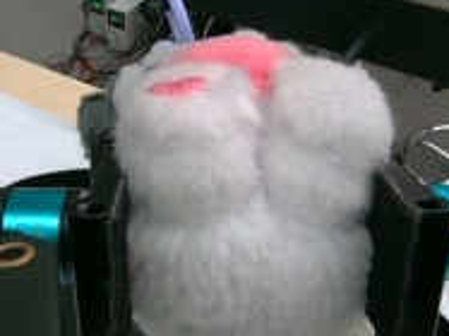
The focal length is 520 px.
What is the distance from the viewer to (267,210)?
84 millimetres

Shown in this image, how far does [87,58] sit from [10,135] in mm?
1359

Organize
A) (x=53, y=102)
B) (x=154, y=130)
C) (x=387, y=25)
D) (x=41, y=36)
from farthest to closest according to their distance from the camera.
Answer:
(x=41, y=36) → (x=53, y=102) → (x=387, y=25) → (x=154, y=130)

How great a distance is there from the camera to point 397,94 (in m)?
1.665

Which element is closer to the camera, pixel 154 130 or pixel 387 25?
pixel 154 130

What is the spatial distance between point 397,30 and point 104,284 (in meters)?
0.140

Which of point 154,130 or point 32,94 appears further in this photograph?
point 32,94

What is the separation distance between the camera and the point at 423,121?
1.576m

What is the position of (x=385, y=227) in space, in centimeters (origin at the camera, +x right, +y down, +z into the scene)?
(2.5, 0.9, 8.5)

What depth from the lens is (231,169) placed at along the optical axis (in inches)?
3.17

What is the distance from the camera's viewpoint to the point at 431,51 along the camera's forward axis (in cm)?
17.5

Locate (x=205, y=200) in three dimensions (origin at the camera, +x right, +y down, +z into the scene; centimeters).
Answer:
(-0.3, 0.5, 8.0)

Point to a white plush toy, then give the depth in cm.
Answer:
(251,207), 8.3 cm

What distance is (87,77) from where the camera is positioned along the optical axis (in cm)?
159.0

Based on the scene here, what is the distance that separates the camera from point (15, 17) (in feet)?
6.138

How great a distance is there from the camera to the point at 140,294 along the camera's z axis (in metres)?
0.086
